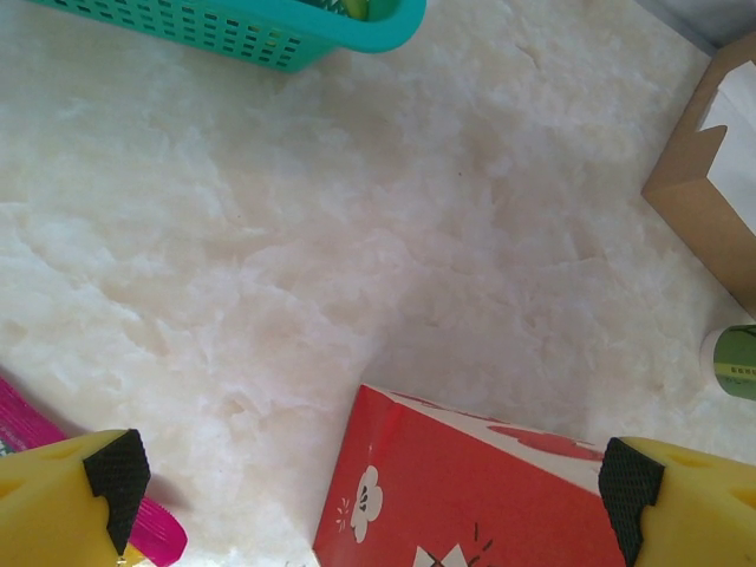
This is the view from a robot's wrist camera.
If you stood behind the camera looking the way it points, which hand would be on the side of the brown box at (678, 189): left or right? -> Right
To slide the teal basket at (240, 38) away from the centre of the photo, which side of it should I push, left or right? -> Right
